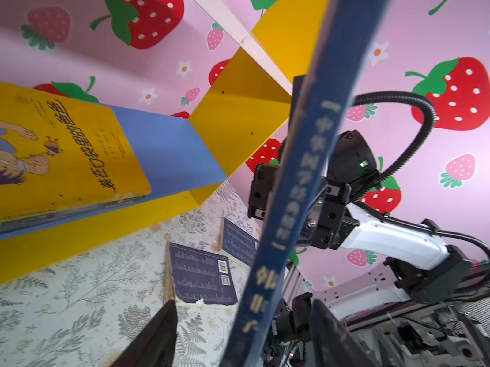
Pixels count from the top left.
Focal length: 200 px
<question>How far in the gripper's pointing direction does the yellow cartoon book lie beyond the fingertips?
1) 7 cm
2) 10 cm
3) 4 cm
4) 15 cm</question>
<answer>4) 15 cm</answer>
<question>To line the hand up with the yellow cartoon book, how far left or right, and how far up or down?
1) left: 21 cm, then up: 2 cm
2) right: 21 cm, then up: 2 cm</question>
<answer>1) left: 21 cm, then up: 2 cm</answer>
